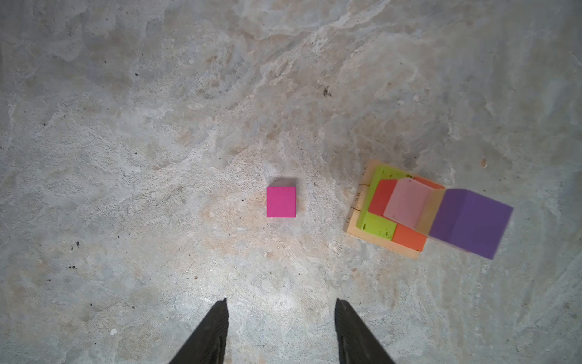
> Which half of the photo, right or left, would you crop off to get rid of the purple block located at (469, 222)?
right
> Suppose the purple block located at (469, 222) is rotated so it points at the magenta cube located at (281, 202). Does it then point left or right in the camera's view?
left
